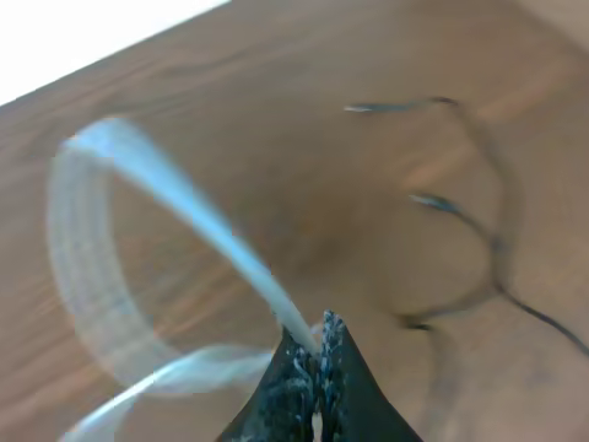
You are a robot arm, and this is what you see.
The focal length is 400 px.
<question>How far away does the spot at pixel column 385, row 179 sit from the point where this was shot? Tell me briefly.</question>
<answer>The distance between the lens and the spot at pixel column 385, row 179 is 36.6 centimeters.</answer>
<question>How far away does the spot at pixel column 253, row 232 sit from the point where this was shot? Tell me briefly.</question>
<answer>The distance between the lens and the spot at pixel column 253, row 232 is 35.6 centimeters.</answer>
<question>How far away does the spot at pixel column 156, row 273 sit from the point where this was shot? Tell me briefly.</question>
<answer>The distance between the lens and the spot at pixel column 156, row 273 is 34.9 centimeters.</answer>
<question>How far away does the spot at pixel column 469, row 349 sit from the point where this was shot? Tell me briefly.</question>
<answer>The distance between the lens and the spot at pixel column 469, row 349 is 29.4 centimeters.</answer>
